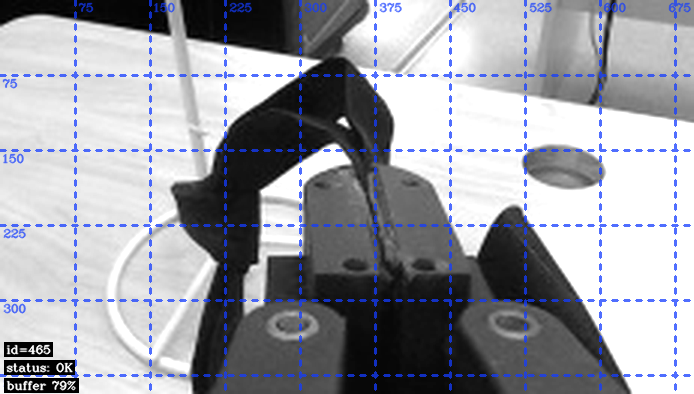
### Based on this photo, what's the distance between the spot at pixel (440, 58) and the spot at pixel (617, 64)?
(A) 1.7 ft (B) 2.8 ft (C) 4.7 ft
(A) 1.7 ft

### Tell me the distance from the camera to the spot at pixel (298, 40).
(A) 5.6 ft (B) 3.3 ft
(A) 5.6 ft

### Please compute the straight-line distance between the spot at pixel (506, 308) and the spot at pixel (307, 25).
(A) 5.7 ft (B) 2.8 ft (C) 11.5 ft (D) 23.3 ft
(A) 5.7 ft

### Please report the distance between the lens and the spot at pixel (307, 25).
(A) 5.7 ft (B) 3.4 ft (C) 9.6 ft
(A) 5.7 ft

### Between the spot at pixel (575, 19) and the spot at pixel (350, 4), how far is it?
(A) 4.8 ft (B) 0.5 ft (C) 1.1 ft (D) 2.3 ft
(D) 2.3 ft

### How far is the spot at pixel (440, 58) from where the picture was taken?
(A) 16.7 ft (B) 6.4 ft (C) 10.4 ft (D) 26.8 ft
(B) 6.4 ft

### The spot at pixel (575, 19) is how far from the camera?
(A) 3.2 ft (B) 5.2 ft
(B) 5.2 ft

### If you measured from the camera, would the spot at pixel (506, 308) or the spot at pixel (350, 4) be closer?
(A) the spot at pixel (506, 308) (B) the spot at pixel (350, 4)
(A) the spot at pixel (506, 308)

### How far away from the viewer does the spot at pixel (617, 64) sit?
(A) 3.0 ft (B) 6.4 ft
(B) 6.4 ft

